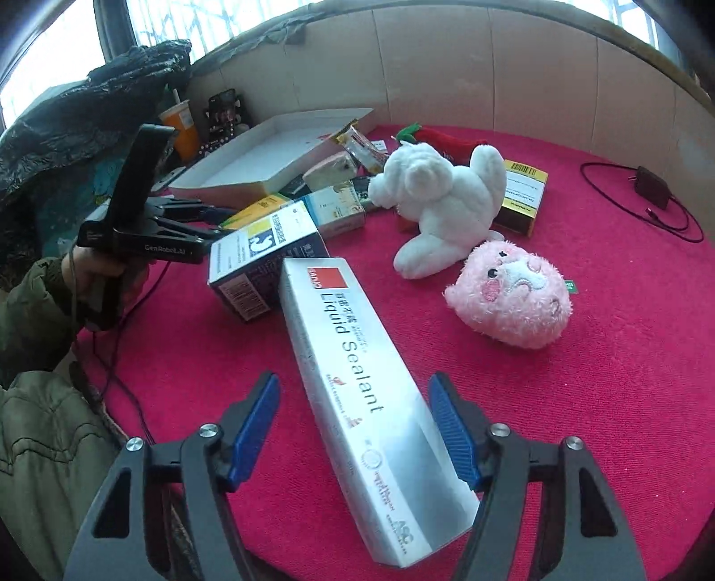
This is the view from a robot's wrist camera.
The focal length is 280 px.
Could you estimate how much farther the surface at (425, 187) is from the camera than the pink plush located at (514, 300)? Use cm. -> 3.6 centimetres
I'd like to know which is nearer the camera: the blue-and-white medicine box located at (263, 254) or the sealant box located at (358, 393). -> the sealant box
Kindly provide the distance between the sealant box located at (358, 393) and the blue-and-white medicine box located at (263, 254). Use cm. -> 10.5 centimetres
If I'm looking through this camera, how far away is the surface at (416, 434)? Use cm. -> 9.8 centimetres
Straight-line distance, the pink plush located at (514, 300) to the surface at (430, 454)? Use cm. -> 8.6 centimetres
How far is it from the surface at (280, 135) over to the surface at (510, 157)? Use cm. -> 45.9 centimetres
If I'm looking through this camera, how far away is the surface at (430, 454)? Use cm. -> 9.1 centimetres
